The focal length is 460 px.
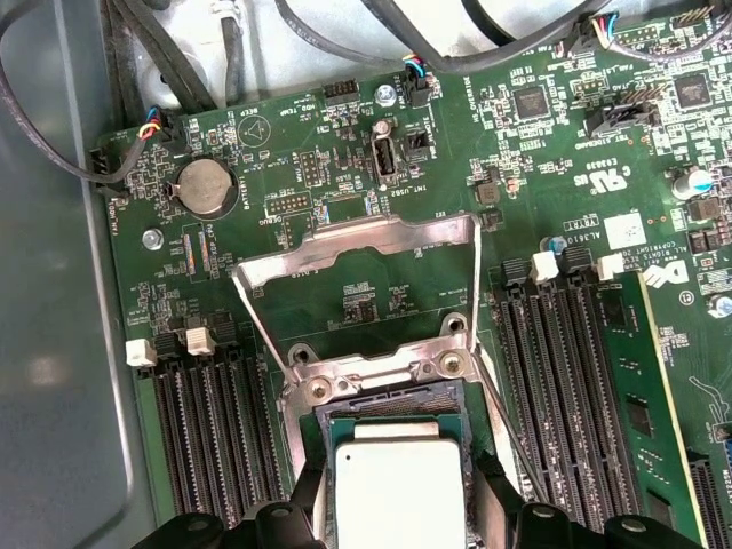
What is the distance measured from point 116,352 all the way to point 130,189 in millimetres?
60

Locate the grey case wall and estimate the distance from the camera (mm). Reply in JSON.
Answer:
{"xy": [56, 286], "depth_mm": 138}

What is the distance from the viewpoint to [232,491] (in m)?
0.16

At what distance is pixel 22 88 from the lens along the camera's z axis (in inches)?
5.47

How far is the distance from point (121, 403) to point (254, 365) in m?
0.05

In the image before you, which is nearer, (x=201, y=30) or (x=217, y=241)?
(x=217, y=241)

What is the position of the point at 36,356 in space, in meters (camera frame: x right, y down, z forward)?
(-0.091, 0.021, 0.124)

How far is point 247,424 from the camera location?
0.521ft

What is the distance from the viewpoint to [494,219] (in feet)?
0.53

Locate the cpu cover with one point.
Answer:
[360,243]

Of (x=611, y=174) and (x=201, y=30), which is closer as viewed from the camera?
(x=611, y=174)

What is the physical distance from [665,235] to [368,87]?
11.9 centimetres

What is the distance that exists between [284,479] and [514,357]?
0.09 m

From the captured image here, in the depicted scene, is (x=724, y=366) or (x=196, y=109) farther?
(x=196, y=109)

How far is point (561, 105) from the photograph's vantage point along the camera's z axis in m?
0.16

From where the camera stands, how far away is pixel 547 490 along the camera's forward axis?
0.15 m

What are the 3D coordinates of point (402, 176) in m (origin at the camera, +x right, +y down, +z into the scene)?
(0.014, -0.038, 0.164)

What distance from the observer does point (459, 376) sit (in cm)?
15.4

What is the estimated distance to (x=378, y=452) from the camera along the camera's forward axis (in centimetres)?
14.8
